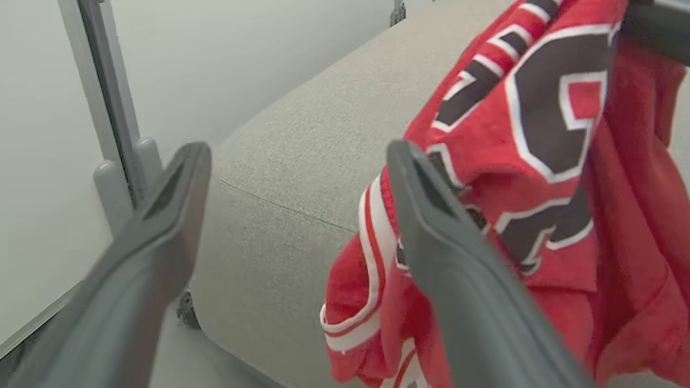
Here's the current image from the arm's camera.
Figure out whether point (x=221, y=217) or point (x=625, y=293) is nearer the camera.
point (x=625, y=293)
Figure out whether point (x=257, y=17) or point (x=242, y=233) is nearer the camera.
point (x=242, y=233)
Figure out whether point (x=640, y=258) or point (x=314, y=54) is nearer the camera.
point (x=640, y=258)
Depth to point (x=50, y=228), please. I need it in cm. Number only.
63.5
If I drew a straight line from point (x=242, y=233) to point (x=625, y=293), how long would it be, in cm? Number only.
34.0
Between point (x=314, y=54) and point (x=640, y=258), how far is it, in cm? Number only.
104.3
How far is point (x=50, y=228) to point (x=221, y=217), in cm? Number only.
32.6
